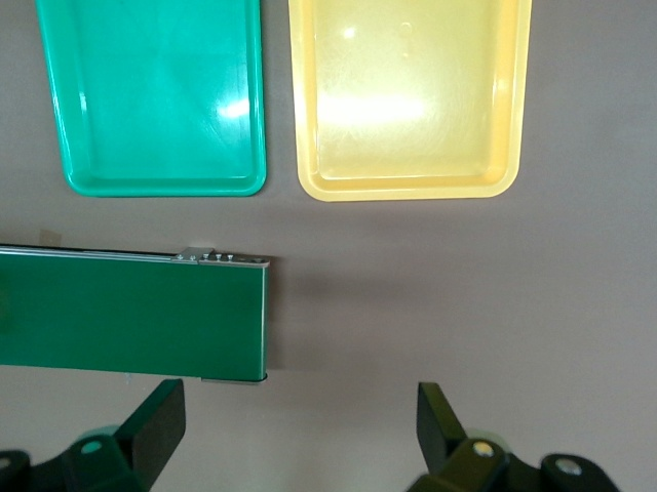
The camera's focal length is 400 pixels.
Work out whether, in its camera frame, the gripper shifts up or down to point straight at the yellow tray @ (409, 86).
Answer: up
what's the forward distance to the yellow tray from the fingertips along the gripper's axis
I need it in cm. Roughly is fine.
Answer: 34
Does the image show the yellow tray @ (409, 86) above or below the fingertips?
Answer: above
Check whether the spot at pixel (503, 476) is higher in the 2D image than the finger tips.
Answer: no
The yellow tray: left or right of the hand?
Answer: right
